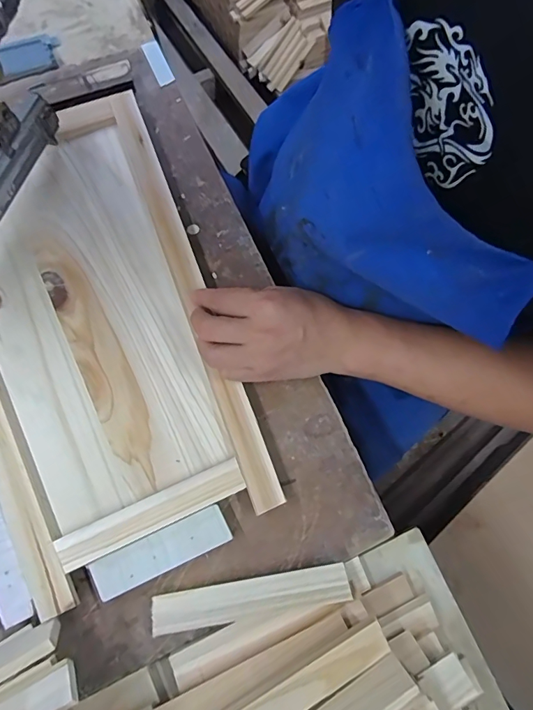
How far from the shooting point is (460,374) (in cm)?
37.2

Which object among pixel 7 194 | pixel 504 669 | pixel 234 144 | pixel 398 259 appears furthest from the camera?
pixel 234 144

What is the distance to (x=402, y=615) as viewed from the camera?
351 millimetres

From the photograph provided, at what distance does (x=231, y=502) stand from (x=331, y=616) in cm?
11.9

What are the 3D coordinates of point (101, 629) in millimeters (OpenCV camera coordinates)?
(-132, 220, 343)

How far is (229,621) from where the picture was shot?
339mm

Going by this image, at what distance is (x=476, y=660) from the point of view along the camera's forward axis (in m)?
0.36

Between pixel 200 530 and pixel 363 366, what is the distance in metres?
0.20

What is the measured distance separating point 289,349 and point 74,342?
0.20 meters

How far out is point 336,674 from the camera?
312mm

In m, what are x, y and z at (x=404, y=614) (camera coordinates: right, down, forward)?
(0.113, 0.212, 0.352)

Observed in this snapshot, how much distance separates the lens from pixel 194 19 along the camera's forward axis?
4.295 ft

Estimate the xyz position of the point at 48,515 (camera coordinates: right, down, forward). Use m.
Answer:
(-0.178, 0.132, 0.351)

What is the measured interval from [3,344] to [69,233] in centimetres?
12.2

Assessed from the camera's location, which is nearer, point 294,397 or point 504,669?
point 294,397

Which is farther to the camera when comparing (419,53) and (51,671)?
(51,671)

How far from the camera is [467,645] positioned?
1.182ft

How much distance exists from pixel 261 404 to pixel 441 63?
282mm

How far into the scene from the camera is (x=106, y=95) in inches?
18.25

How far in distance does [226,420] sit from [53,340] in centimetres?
17.7

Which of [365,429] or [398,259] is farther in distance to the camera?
[365,429]

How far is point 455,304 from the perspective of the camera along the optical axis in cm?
28.3

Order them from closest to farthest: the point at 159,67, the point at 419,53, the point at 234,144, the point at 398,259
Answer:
the point at 419,53, the point at 398,259, the point at 159,67, the point at 234,144
